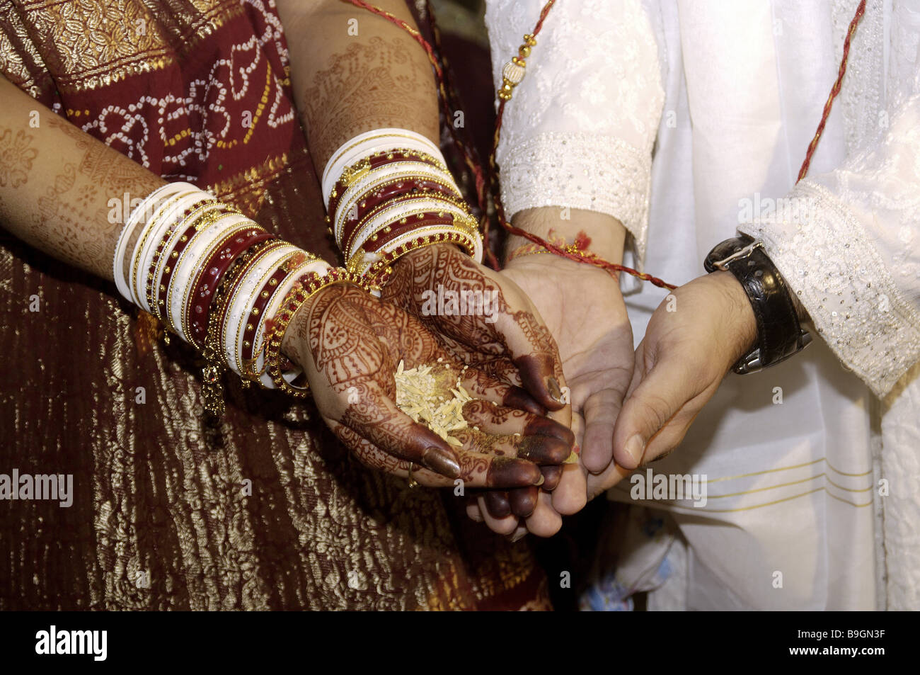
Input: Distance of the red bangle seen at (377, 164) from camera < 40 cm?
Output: No.
